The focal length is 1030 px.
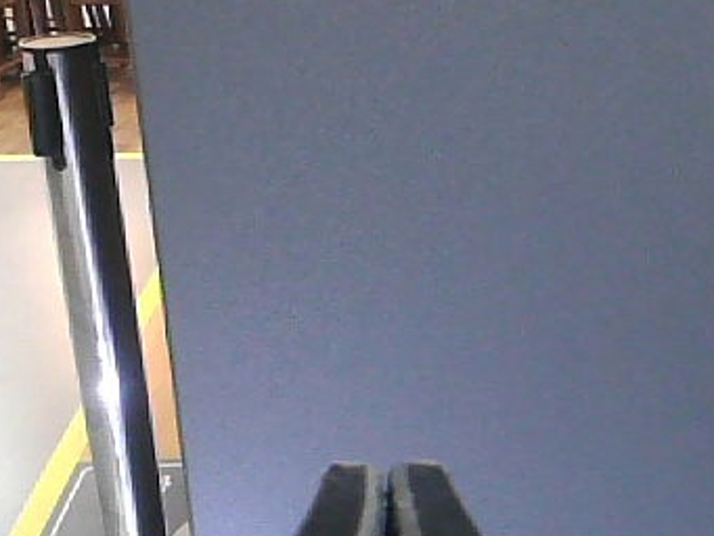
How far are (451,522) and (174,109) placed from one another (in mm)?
412

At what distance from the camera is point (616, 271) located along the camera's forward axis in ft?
1.657

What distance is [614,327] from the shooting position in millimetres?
517

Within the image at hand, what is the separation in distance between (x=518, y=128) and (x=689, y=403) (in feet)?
0.567

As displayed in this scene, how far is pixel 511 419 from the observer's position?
1.770 feet

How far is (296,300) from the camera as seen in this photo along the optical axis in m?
0.520

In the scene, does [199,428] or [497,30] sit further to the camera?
[199,428]

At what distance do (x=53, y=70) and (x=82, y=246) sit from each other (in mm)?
157

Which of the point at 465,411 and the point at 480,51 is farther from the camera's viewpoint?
the point at 465,411

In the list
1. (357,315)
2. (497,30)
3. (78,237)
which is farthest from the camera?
(78,237)

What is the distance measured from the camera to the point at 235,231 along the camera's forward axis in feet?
1.670

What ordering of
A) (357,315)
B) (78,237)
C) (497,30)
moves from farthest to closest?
(78,237) > (357,315) > (497,30)

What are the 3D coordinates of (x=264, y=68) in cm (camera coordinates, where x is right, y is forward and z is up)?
(-4.1, 47.9, 9.1)

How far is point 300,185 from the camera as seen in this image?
0.499 m

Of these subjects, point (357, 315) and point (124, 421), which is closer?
point (357, 315)

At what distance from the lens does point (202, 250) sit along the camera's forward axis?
51.4cm

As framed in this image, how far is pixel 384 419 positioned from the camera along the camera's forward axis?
54.3 centimetres

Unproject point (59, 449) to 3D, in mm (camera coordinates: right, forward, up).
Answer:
(-529, 1881, -325)

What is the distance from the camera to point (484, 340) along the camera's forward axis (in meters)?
0.523

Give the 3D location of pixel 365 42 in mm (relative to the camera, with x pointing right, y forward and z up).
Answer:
(5, 471, 102)

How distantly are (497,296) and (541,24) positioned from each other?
0.438ft

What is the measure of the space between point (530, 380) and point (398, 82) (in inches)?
6.60

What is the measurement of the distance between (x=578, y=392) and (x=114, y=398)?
0.569 meters
